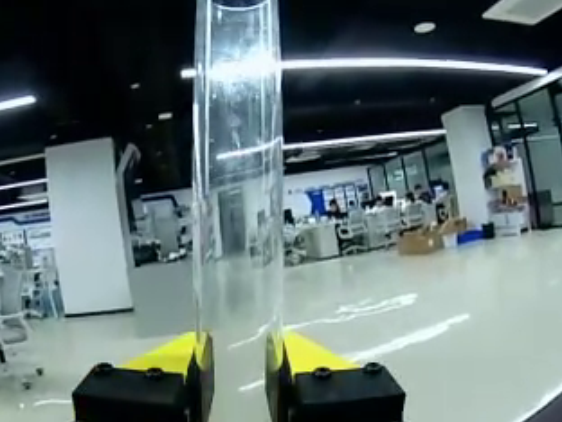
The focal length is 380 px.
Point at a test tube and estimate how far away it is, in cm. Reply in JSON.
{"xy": [235, 45], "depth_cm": 9.8}
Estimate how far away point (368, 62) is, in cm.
405.5
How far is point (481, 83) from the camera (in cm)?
510.0
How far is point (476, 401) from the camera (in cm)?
146.6
